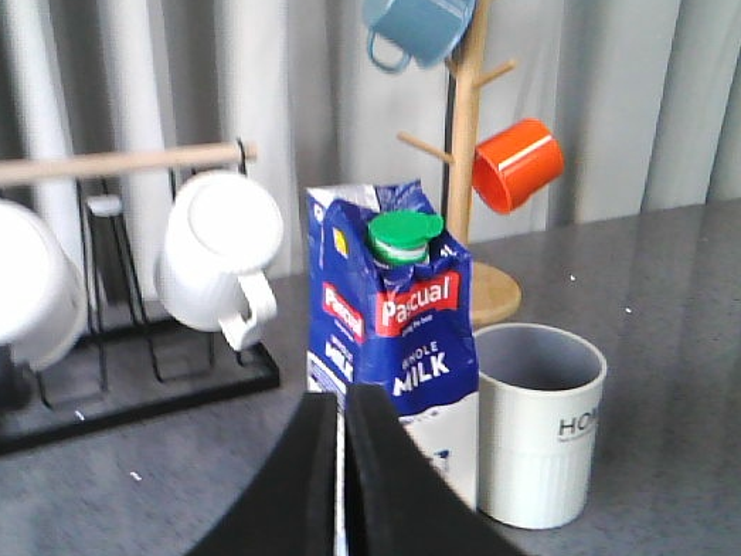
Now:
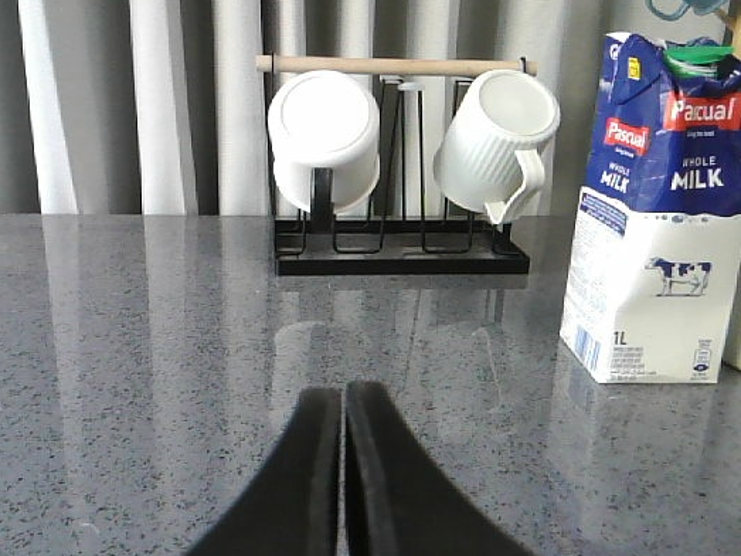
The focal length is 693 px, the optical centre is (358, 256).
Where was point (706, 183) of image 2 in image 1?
[430, 374]
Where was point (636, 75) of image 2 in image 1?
[344, 252]
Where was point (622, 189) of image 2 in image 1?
[347, 375]
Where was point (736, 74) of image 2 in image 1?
[446, 251]
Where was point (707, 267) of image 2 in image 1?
[445, 454]
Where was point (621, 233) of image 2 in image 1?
hidden
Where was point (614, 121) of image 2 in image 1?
[329, 287]
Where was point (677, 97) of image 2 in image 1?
[386, 298]
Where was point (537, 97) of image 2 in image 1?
[258, 208]
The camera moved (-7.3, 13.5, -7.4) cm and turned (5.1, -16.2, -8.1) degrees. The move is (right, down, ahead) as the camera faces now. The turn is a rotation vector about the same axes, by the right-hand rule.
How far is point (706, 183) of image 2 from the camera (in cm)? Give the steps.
In image 1: (430, 374)
Lens distortion: small
Without the rotation = (430, 374) rotated by (-5.1, 16.2, 8.1) degrees = (619, 474)
Disparity in y = 474 - 183 = 291 px
Pixels from centre = 474 - 256 = 218 px
Depth = (focal length * move down - pixels from centre * move ahead) / disparity = (693 * 13.5 - 218 * (-7.4)) / 291 = (9355.5 - (-1613.2)) / 291 = 10968.7 / 291 = 37.7 cm
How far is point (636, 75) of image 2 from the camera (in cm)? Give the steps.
In image 1: (344, 252)
Lens distortion: small
Without the rotation = (344, 252) rotated by (-5.1, 16.2, 8.1) degrees = (540, 327)
Disparity in y = 327 - 75 = 252 px
Pixels from centre = 327 - 256 = 71 px
Depth = (focal length * move down - pixels from centre * move ahead) / disparity = (693 * 13.5 - 71 * (-7.4)) / 252 = (9355.5 - (-525.4)) / 252 = 9880.9 / 252 = 39.2 cm
